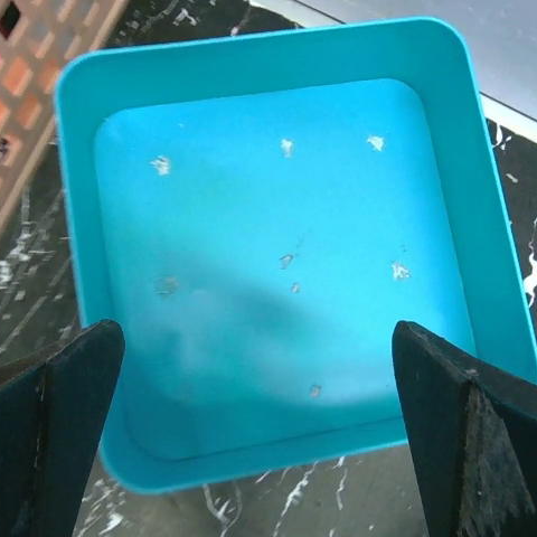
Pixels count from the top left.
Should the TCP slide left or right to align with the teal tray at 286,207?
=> right
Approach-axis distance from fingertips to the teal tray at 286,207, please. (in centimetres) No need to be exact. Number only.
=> 11
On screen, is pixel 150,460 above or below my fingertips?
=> below
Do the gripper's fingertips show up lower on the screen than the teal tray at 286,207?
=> yes
